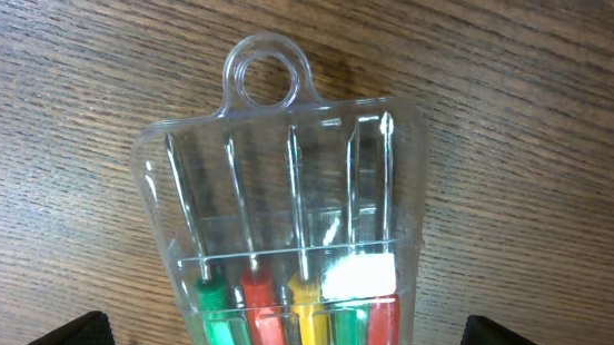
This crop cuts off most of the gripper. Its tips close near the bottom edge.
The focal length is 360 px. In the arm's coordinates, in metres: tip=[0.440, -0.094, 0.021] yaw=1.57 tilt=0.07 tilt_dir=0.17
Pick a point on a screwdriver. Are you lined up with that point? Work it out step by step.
Screwdriver: at (258, 279)
Spot straight below the gripper: (287, 270)
Gap right in the image ~ -0.009 m
Gap up in the image ~ -0.004 m
Image right, in the arm's axes = (cos(yaw), sin(yaw)) = (cos(1.57), sin(1.57)) = (0.001, 1.000)
Image up, in the arm's axes = (-sin(yaw), cos(yaw)) = (-1.000, 0.001)
Move = gap right * image right + gap up * image up = -0.009 * (0.001, 1.000) + (-0.004) * (-1.000, 0.001) = (0.004, -0.009) m
New position = tip + move = (0.440, -0.094) + (0.004, -0.009) = (0.444, -0.103) m
Distance to move = sqrt(0.004**2 + (-0.009)**2) = 0.010 m
Lined up (within 0.02 m)? 0.010 < 0.02, so yes
